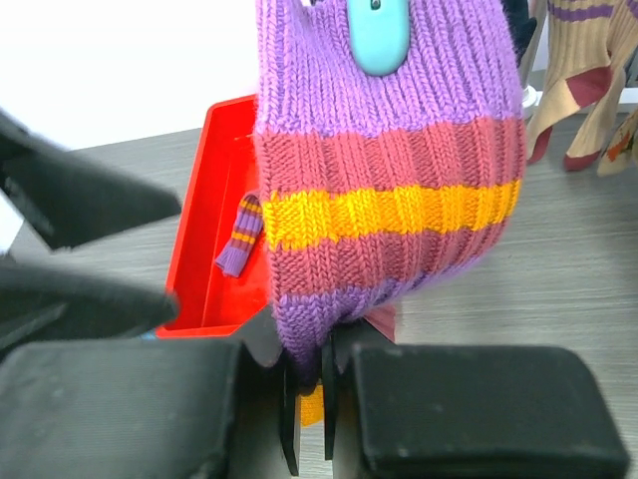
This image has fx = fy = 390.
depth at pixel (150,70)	696 mm
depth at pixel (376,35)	86 mm
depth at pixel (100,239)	221 mm
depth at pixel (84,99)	763 mm
